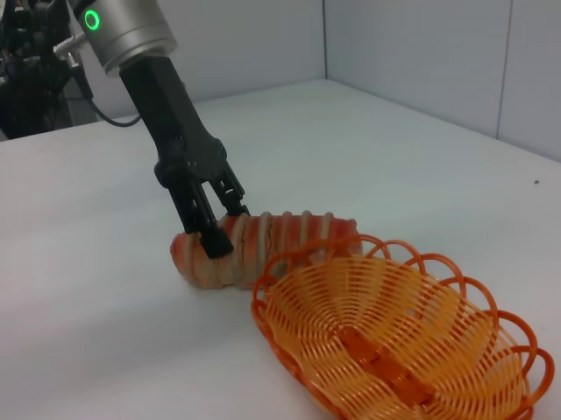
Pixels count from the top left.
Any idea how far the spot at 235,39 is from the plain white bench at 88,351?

About 663 mm.

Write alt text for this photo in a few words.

Robot gripper at a ridged object beside an orange basket

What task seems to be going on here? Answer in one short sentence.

A robot arm seems to be picking up a ridged reddish object, perhaps to put it in the basket.

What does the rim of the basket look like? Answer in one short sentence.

It has a row of open, looping scallops around its edge.

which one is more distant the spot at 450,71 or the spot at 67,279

The spot at 450,71.

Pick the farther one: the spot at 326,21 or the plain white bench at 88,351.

The spot at 326,21.

